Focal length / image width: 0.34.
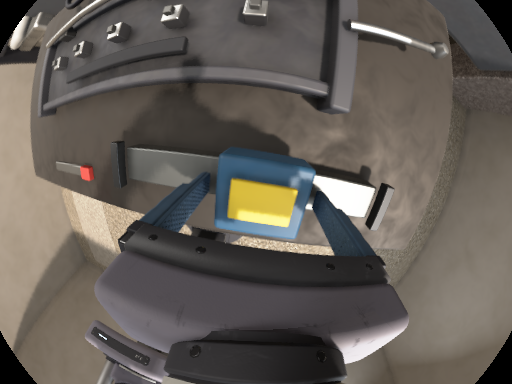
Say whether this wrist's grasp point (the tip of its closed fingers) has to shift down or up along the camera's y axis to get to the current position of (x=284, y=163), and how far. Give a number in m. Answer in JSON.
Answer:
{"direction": "up", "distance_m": 0.024}

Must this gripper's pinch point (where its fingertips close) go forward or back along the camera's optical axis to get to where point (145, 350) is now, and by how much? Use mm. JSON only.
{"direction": "forward", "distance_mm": 26}

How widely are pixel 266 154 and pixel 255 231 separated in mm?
80

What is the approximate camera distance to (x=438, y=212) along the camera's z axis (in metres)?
1.101

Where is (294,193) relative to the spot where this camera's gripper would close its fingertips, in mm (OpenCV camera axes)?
(26, 3, -55)

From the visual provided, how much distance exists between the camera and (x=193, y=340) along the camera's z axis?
0.035 metres

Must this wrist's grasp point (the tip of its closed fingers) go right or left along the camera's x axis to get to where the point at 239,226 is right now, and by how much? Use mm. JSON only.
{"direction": "left", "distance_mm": 25}

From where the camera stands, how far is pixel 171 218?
111 millimetres

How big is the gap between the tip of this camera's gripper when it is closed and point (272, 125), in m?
0.085

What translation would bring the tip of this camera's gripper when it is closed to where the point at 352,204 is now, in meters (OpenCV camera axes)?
(0.124, 0.019, 0.006)

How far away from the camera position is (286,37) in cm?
14.3

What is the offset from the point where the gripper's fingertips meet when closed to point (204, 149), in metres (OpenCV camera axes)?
(-0.079, -0.057, 0.021)

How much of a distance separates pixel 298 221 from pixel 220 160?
9.5cm

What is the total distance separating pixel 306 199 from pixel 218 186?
0.274ft

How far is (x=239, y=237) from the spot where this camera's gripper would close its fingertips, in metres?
1.051

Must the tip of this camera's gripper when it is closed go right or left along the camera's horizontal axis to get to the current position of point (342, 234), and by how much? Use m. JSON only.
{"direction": "right", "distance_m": 0.060}

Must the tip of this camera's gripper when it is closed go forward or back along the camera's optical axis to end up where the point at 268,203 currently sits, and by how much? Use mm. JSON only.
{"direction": "back", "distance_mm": 51}

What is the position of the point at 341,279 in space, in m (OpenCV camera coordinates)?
(0.037, 0.038, 0.063)

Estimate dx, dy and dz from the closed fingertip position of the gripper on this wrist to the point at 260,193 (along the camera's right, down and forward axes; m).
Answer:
(-0.004, 0.003, -0.054)

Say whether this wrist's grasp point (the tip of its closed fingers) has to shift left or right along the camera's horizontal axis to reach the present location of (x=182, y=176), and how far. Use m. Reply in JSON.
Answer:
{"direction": "left", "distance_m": 0.102}
